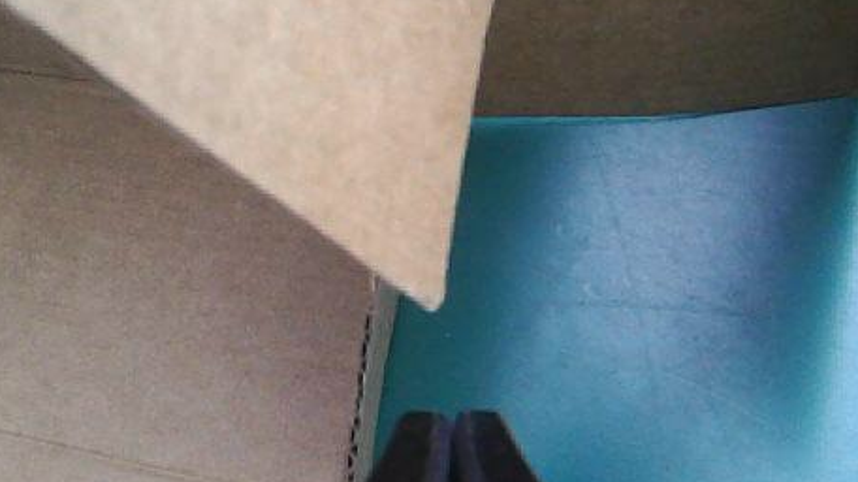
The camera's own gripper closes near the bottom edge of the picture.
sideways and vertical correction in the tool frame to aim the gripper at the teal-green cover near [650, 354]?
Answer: The gripper should go 49 mm right and 33 mm down.
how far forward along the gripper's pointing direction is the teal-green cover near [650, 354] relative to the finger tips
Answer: 96 mm in the pointing direction.
